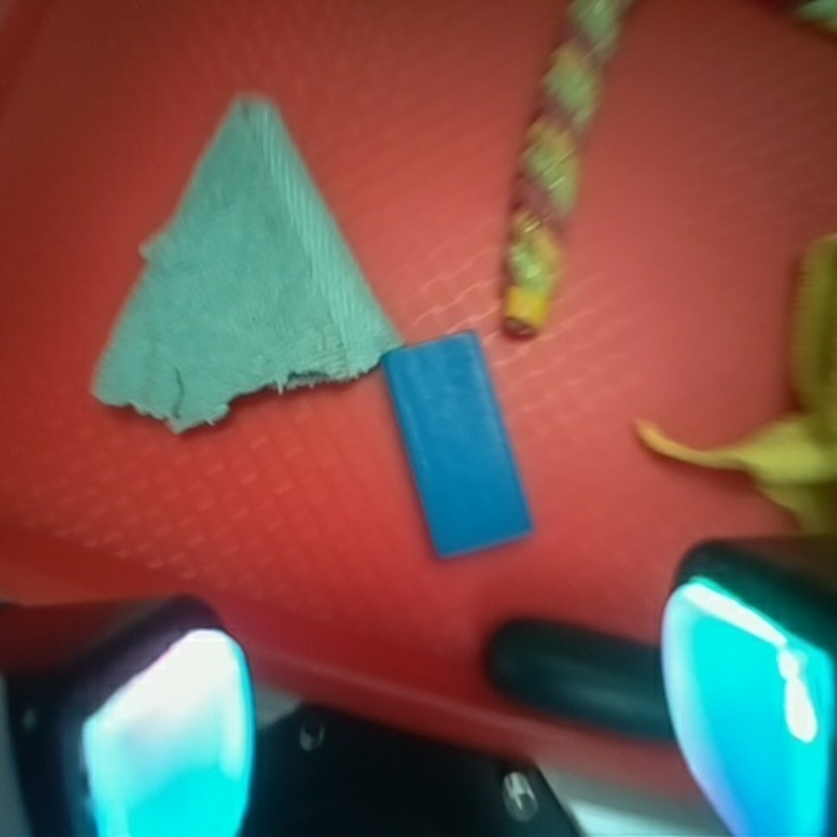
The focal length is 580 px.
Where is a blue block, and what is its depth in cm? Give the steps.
Pixel: (449, 417)
Opposite edges: (429, 344), (487, 547)
Apparent size = sqrt((487 - 429)^2 + (547 - 344)^2) = 211 px
Actual size ≈ 6.0 cm
Distance = focal length * actual size / apparent size = 580 * 6.0 / 211 = 16.5 cm
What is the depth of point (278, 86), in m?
0.19
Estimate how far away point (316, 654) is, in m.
0.16
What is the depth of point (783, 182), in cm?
19.1
